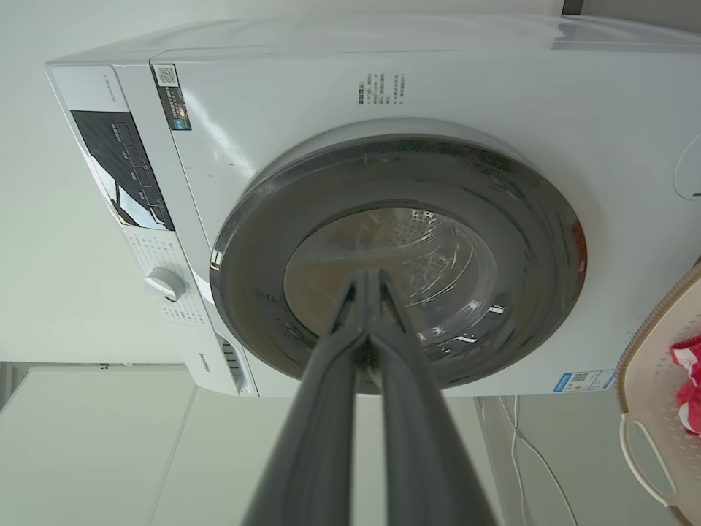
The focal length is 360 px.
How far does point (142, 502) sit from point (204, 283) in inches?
40.05

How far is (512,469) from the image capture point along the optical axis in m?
1.263

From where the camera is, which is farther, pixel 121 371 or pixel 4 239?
pixel 121 371

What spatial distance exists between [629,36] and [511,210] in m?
0.271

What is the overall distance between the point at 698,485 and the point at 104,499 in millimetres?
1490

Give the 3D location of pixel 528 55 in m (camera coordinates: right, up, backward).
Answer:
(0.171, 0.201, -0.336)

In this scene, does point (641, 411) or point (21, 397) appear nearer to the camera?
point (641, 411)

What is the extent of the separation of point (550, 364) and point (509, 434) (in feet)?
2.740

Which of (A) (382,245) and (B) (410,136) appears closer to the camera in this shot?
(B) (410,136)

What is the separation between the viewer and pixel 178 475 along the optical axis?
46.25 inches

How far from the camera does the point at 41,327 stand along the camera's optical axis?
1474 millimetres

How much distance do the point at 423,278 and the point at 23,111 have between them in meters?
1.142

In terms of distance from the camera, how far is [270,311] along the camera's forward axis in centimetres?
52.6

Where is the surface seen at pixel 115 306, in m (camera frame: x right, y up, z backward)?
(-0.890, -0.164, -1.378)

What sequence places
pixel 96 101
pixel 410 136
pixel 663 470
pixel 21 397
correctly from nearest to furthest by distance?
pixel 410 136
pixel 96 101
pixel 663 470
pixel 21 397

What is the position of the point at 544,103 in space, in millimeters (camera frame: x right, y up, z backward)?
(201, 166, -364)

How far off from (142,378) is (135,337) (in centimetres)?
18.3

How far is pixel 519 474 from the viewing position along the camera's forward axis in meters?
1.219

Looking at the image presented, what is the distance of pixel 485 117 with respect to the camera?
0.373 metres

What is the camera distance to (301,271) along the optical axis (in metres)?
0.524

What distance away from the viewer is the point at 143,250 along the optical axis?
1.699 feet

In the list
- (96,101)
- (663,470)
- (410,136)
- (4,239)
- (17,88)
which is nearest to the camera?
(410,136)

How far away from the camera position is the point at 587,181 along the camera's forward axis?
417 mm
